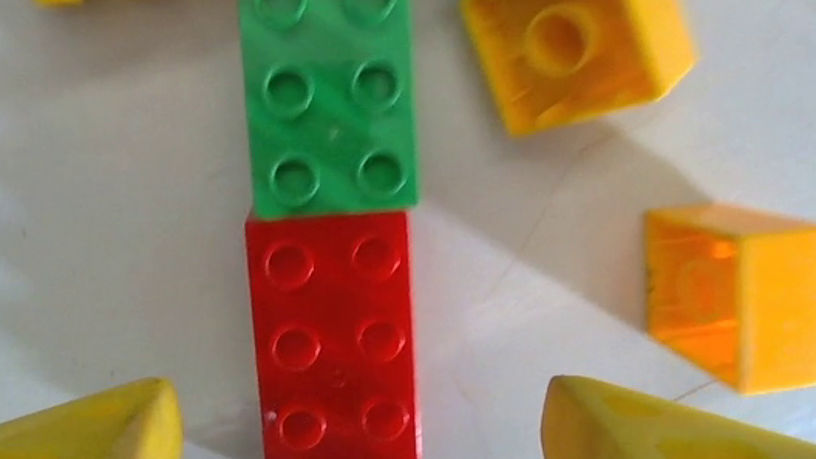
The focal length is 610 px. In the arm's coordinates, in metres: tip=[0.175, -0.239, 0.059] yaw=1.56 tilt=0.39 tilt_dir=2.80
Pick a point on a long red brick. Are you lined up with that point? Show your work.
Long red brick: pixel (331, 362)
Going straight down, the gripper lands at: (344, 353)
Error right in the picture ≈ -0.002 m
Error up in the picture ≈ -0.002 m
Picture right, in the arm's axes = (cos(yaw), sin(yaw)) = (cos(1.56), sin(1.56)) = (0.011, 1.000)
Picture up, in the arm's axes = (-sin(yaw), cos(yaw)) = (-1.000, 0.011)
Move = error right · picture right + error up · picture up = -0.002 · (0.011, 1.000) + (-0.002) · (-1.000, 0.011) = (0.002, -0.002) m
Goal = tip + move = (0.175, -0.239) + (0.002, -0.002) = (0.177, -0.241) m
Length of the move = √(0.002² + (-0.002)²) = 0.003 m
Lined up (within 0.02 m)? 0.003 < 0.02, so yes
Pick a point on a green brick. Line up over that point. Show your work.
Green brick: pixel (328, 84)
Going straight down, the gripper lands at: (344, 353)
Error right in the picture ≈ -0.003 m
Error up in the picture ≈ 0.051 m
Picture right, in the arm's axes = (cos(yaw), sin(yaw)) = (cos(1.56), sin(1.56)) = (0.011, 1.000)
Picture up, in the arm's axes = (-sin(yaw), cos(yaw)) = (-1.000, 0.011)
Move = error right · picture right + error up · picture up = -0.003 · (0.011, 1.000) + 0.051 · (-1.000, 0.011) = (-0.051, -0.002) m
Goal = tip + move = (0.175, -0.239) + (-0.051, -0.002) = (0.124, -0.241) m
Length of the move = √((-0.051)² + (-0.002)²) = 0.051 m
Already lined up (within 0.02 m)? 0.051 ≥ 0.02, so no
